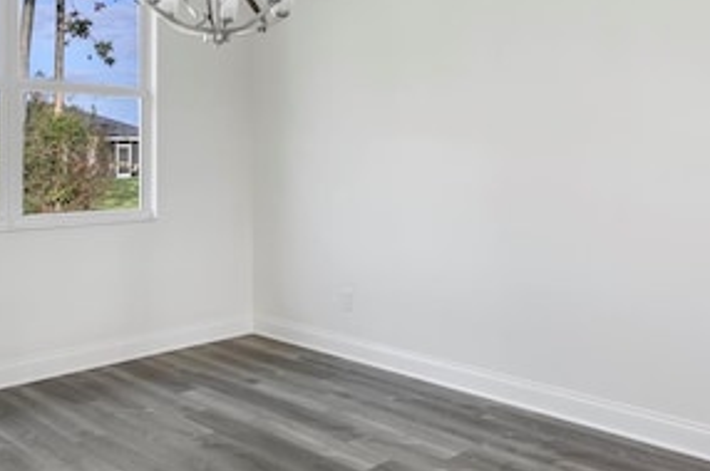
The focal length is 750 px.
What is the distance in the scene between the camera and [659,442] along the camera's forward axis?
3.57m

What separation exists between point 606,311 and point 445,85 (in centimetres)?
137

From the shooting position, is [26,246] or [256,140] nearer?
[26,246]

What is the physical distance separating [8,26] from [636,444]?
3.64 metres

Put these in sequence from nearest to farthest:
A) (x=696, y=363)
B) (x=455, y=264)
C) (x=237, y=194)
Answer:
(x=696, y=363) → (x=455, y=264) → (x=237, y=194)

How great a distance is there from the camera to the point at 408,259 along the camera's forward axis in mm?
4318

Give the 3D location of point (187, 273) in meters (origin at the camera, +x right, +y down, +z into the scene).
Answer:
(-1.10, 0.24, 4.75)

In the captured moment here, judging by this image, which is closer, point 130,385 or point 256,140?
point 130,385

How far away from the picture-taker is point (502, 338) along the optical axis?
13.1 ft

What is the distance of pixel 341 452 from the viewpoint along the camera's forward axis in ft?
10.8

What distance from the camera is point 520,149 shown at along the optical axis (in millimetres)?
3836

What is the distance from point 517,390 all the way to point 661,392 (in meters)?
0.66

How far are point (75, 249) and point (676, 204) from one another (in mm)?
3023

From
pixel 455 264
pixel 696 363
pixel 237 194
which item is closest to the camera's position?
pixel 696 363

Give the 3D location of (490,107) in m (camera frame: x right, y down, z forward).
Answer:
(0.66, -0.67, 3.91)

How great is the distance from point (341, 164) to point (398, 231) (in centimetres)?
57

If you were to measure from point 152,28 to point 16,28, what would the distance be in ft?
2.99

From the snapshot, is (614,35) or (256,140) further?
(256,140)

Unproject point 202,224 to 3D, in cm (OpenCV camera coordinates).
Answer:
(-102, -8, 480)

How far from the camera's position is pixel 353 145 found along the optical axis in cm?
450

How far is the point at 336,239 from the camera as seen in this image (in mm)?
4659

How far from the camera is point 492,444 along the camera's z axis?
3469mm

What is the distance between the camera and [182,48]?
14.9 feet
